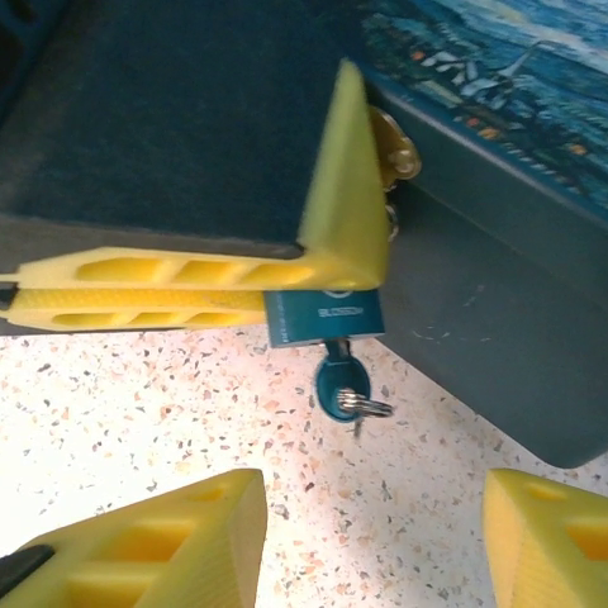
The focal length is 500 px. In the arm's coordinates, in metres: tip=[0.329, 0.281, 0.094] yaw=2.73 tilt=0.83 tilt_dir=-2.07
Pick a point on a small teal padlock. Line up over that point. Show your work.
Small teal padlock: pixel (321, 314)
Going straight down, the gripper lands at: (351, 495)
Error right in the picture ≈ -0.010 m
Error up in the picture ≈ 0.031 m
Picture right, in the arm's axes = (cos(yaw), sin(yaw)) = (cos(2.73), sin(2.73)) = (-0.916, 0.400)
Picture up, in the arm's axes = (-sin(yaw), cos(yaw)) = (-0.400, -0.916)
Move = error right × picture right + error up × picture up = -0.010 × (-0.916, 0.400) + 0.031 × (-0.400, -0.916) = (-0.003, -0.032) m
New position = tip + move = (0.329, 0.281) + (-0.003, -0.032) = (0.326, 0.249) m
Length of the move = √((-0.003)² + (-0.032)²) = 0.032 m
Already lined up (within 0.02 m)? 0.032 ≥ 0.02, so no
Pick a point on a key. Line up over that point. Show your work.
Key: pixel (340, 383)
Going straight down, the gripper lands at: (351, 495)
Error right in the picture ≈ -0.007 m
Error up in the picture ≈ 0.020 m
Picture right, in the arm's axes = (cos(yaw), sin(yaw)) = (cos(2.73), sin(2.73)) = (-0.916, 0.400)
Picture up, in the arm's axes = (-sin(yaw), cos(yaw)) = (-0.400, -0.916)
Move = error right × picture right + error up × picture up = -0.007 × (-0.916, 0.400) + 0.020 × (-0.400, -0.916) = (-0.002, -0.021) m
New position = tip + move = (0.329, 0.281) + (-0.002, -0.021) = (0.327, 0.260) m
Length of the move = √((-0.002)² + (-0.021)²) = 0.021 m
Already lined up (within 0.02 m)? 0.021 ≥ 0.02, so no
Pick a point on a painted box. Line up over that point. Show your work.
Painted box: pixel (568, 139)
Going straight down, the gripper lands at: (351, 495)
Error right in the picture ≈ 0.035 m
Error up in the picture ≈ 0.061 m
Picture right, in the arm's axes = (cos(yaw), sin(yaw)) = (cos(2.73), sin(2.73)) = (-0.916, 0.400)
Picture up, in the arm's axes = (-sin(yaw), cos(yaw)) = (-0.400, -0.916)
Move = error right × picture right + error up × picture up = 0.035 × (-0.916, 0.400) + 0.061 × (-0.400, -0.916) = (-0.056, -0.042) m
New position = tip + move = (0.329, 0.281) + (-0.056, -0.042) = (0.273, 0.239) m
Length of the move = √((-0.056)² + (-0.042)²) = 0.070 m
Already lined up (within 0.02 m)? 0.070 ≥ 0.02, so no
